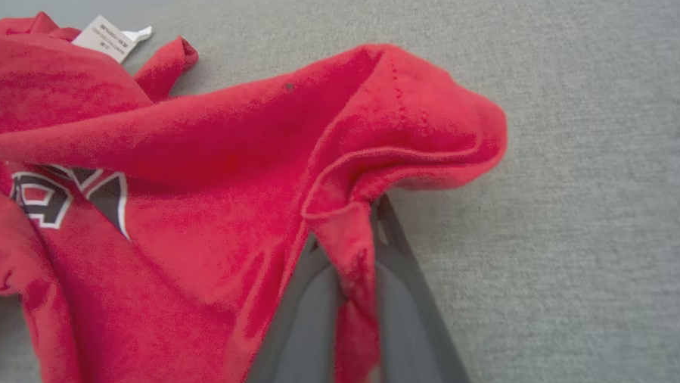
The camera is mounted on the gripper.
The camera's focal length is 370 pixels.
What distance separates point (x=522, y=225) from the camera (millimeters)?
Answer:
Roughly 125mm.
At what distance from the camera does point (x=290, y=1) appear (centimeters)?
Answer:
27.1cm, roughly.
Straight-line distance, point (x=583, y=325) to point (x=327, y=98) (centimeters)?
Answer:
About 10.0cm.
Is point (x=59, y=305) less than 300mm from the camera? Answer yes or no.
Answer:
Yes
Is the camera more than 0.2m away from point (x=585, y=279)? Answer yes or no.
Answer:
No
